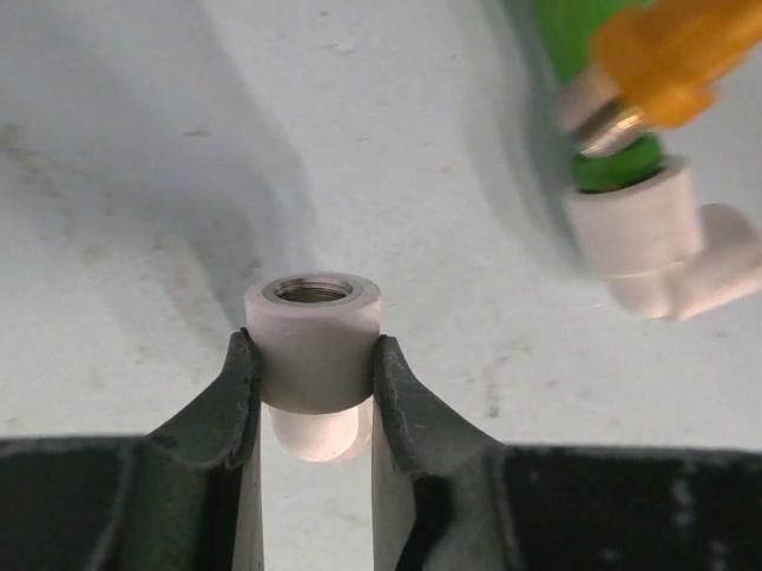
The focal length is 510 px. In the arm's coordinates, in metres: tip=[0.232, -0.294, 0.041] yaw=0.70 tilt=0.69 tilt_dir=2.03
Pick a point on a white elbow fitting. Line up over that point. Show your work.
White elbow fitting: at (679, 255)
Going straight down, the gripper lands at: (326, 347)
Offset right in the image ≈ 0.114 m
Offset up in the image ≈ 0.025 m
Image right, in the arm's axes = (cos(yaw), sin(yaw)) = (cos(0.70), sin(0.70)) = (0.765, 0.644)
Image up, in the arm's axes = (-sin(yaw), cos(yaw)) = (-0.644, 0.765)
Move = offset right · image right + offset up · image up = 0.114 · (0.765, 0.644) + 0.025 · (-0.644, 0.765) = (0.071, 0.093) m
Target = tip + move = (0.232, -0.294) + (0.071, 0.093) = (0.303, -0.201) m
Distance to move = √(0.071² + 0.093²) = 0.117 m
Already lined up (within 0.02 m)? 0.117 ≥ 0.02, so no
